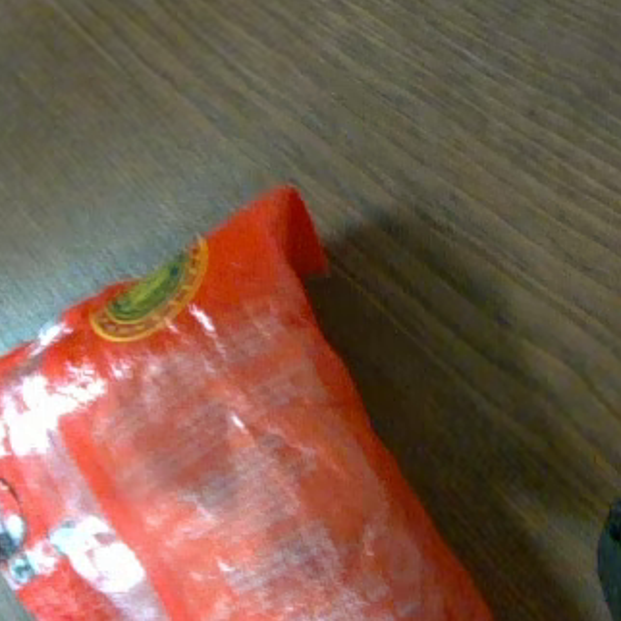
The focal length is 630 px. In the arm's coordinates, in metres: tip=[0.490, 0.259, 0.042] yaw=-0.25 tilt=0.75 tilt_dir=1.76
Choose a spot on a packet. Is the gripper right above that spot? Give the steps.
Packet: at (205, 458)
Where the gripper would land: (316, 521)
Gap right in the picture ~ -0.020 m
Gap up in the picture ~ 0.009 m
Picture right, in the arm's axes = (cos(yaw), sin(yaw)) = (cos(-0.25), sin(-0.25)) = (0.969, -0.247)
Picture up, in the arm's axes = (-sin(yaw), cos(yaw)) = (0.247, 0.969)
Move = gap right * picture right + gap up * picture up = -0.020 * (0.969, -0.247) + 0.009 * (0.247, 0.969) = (-0.017, 0.014) m
Goal = tip + move = (0.490, 0.259) + (-0.017, 0.014) = (0.473, 0.273) m
Distance to move = sqrt((-0.017)**2 + 0.014**2) = 0.022 m
Lined up (within 0.02 m)? 0.022 >= 0.02, so no
